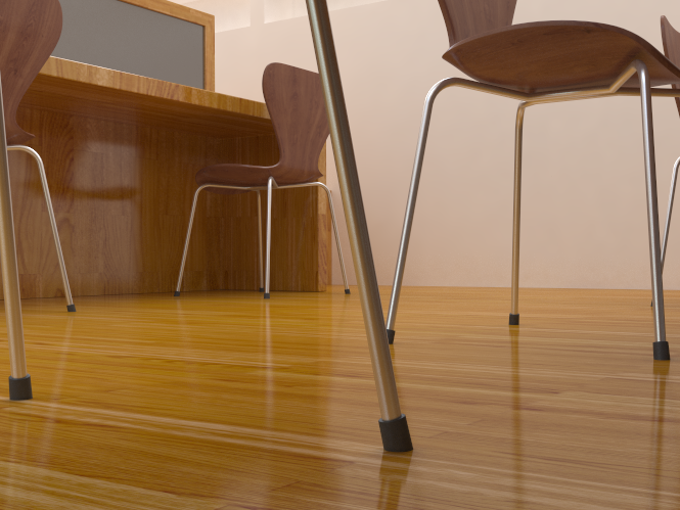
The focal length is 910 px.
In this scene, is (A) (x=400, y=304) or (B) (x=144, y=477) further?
(A) (x=400, y=304)

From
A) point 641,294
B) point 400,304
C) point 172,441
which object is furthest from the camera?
point 641,294

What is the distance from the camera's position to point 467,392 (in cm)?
76

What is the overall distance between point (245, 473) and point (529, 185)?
10.2 ft

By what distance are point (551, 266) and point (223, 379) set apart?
273 cm

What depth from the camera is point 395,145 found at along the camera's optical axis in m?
3.82

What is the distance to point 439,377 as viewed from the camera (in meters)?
0.86

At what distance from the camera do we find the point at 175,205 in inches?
125

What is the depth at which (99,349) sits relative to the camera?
3.79 ft

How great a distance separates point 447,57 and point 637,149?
2.23 metres

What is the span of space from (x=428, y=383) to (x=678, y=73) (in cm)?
55

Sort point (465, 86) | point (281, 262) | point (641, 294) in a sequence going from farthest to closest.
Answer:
point (281, 262)
point (641, 294)
point (465, 86)

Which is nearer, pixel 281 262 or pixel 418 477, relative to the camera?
pixel 418 477

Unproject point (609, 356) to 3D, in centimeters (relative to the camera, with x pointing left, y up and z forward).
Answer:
(-31, -12, 104)

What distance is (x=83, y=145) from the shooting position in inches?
112

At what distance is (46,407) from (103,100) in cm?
198

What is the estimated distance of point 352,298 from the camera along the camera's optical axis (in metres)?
2.56

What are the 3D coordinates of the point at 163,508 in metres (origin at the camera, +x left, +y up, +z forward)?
(0.08, -0.12, 0.41)

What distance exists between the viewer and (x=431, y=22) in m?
3.72

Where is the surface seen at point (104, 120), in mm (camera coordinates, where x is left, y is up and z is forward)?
(747, 429, 2906)

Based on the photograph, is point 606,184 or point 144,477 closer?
point 144,477

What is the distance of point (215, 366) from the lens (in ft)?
3.15

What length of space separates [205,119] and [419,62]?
1.21 meters
